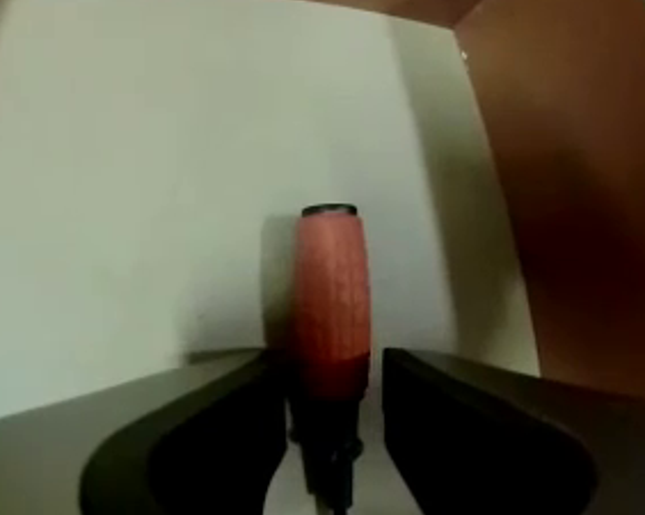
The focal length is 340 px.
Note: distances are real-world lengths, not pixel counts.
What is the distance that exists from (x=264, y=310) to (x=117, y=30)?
0.117 metres

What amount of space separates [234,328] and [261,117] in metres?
0.075

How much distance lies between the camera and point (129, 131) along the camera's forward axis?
10.4 cm

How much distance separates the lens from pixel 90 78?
9.9 centimetres

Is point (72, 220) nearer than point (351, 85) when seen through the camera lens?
Yes

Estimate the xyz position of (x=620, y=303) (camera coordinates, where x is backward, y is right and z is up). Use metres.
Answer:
(-0.114, 0.118, -0.023)

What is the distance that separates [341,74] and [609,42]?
0.111 m

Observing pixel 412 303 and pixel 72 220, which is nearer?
pixel 72 220

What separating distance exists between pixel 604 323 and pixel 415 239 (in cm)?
8.9

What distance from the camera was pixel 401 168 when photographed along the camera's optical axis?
0.140 m

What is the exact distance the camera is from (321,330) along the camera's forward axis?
4.18 inches

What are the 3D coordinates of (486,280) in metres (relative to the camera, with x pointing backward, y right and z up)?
(-0.150, 0.074, -0.012)

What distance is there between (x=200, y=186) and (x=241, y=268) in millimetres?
31

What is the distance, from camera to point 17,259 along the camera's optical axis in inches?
3.54

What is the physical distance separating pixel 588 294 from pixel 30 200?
0.692 ft

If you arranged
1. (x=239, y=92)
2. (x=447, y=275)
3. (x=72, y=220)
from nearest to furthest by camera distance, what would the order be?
(x=72, y=220), (x=239, y=92), (x=447, y=275)

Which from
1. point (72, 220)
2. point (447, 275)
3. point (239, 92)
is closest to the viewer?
point (72, 220)

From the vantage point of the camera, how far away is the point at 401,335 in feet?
0.437

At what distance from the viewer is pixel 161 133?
0.107 meters

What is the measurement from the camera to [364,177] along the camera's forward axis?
0.436 feet

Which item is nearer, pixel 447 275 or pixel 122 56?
pixel 122 56

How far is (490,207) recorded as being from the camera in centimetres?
15.6

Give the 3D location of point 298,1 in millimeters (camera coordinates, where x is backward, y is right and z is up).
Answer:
(-128, -12, 114)
